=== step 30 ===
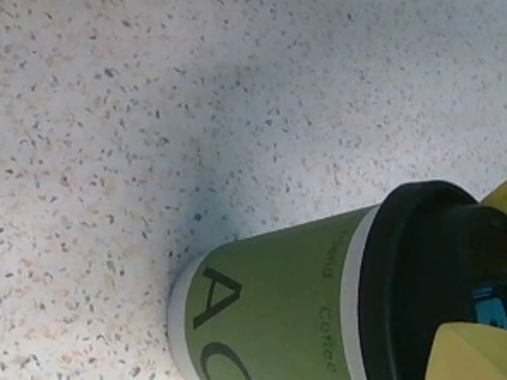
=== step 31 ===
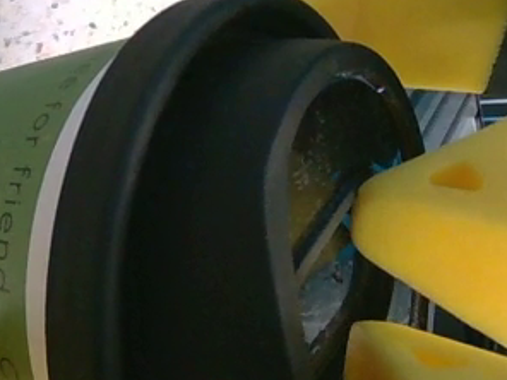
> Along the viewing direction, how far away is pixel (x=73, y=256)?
7.4 centimeters
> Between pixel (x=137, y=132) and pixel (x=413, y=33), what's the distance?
8.8 centimeters
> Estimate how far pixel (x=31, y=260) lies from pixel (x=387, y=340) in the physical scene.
4.5 centimeters
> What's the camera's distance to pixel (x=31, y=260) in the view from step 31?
8.2 centimeters
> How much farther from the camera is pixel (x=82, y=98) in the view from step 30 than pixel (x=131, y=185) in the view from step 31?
18.5 centimeters
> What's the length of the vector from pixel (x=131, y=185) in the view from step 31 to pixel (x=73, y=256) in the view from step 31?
1.0 centimeters
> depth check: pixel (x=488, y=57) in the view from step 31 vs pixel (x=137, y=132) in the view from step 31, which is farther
pixel (x=488, y=57) in the view from step 31
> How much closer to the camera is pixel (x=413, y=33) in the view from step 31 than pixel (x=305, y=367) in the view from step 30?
6.7 centimeters
